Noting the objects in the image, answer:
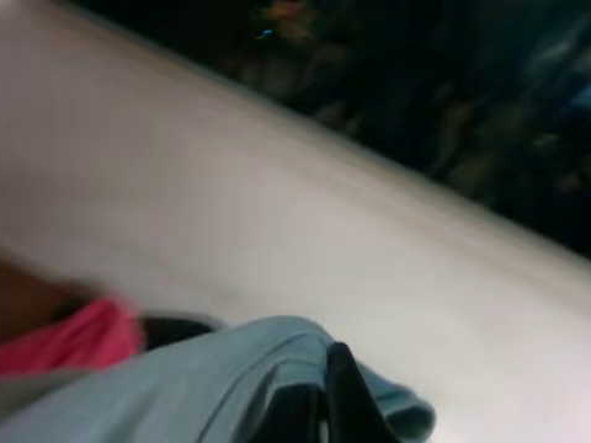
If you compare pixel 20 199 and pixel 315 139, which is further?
pixel 20 199

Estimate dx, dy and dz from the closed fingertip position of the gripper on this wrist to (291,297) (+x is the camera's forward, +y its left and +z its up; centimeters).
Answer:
(44.5, 1.1, -6.8)

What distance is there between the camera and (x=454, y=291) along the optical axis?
0.47 m

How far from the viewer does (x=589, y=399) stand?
50.6cm

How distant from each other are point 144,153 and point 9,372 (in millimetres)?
291

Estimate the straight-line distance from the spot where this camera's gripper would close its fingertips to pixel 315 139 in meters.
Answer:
0.36

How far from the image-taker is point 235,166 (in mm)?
455

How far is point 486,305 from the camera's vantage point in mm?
471

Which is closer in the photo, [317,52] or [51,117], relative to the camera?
[51,117]

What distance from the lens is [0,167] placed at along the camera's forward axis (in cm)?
54.2

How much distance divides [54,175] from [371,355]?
1.578 feet

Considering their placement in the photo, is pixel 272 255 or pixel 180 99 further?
pixel 272 255

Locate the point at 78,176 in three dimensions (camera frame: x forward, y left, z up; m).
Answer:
(0.517, 0.269, 0.056)

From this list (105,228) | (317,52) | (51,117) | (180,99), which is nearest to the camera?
(180,99)

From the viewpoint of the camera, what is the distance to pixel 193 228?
0.52 m

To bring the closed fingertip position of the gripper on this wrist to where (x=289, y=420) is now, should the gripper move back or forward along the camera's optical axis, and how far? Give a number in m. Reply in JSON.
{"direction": "back", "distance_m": 0.034}

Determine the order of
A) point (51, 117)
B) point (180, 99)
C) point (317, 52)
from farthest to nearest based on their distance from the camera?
1. point (317, 52)
2. point (51, 117)
3. point (180, 99)

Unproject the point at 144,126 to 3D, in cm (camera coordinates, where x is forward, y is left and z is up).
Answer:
(45.6, 16.6, 10.6)

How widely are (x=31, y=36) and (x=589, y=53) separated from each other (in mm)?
1711

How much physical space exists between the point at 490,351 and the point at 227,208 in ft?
1.27

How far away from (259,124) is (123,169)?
184 millimetres

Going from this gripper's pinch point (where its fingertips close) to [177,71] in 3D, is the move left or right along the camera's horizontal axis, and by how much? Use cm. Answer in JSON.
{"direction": "left", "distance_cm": 12.6}

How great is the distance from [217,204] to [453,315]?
32.5 cm

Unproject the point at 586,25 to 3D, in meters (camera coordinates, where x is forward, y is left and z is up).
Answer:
(1.358, -1.057, 0.714)

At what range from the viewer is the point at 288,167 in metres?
0.44

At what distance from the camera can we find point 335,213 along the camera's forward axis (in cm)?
45.6

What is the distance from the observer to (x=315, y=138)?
434mm
